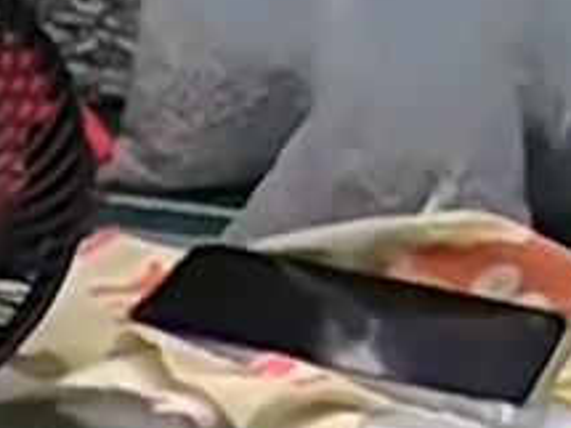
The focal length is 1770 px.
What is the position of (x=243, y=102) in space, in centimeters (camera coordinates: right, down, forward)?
(-2.1, -5.5, 88.6)

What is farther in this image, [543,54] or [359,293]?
[543,54]

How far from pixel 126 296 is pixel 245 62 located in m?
0.231

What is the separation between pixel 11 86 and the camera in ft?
1.949

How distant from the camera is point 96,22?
41.56 inches

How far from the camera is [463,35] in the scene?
2.856 ft

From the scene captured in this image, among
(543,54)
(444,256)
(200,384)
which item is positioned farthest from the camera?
(543,54)

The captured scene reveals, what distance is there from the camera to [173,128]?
0.912 m

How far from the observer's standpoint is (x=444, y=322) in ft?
2.423

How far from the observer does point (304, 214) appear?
767 mm

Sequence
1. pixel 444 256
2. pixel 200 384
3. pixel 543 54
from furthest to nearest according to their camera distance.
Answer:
pixel 543 54 → pixel 444 256 → pixel 200 384

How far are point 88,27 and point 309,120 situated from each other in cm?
33.9

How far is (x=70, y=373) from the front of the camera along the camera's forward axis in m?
0.642

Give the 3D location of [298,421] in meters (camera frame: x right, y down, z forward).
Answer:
(0.005, 0.072, 0.617)

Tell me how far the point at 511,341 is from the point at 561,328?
25 millimetres

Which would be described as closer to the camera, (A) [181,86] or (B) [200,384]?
(B) [200,384]

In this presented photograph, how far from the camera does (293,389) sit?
0.619 metres

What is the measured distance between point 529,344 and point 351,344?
8.0cm

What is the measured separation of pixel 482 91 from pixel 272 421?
35.2cm

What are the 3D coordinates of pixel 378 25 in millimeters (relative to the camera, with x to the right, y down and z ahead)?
(46, -93, 888)

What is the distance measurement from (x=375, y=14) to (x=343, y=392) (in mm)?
294

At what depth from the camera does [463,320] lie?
0.734 meters

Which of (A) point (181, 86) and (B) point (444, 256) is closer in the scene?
(B) point (444, 256)
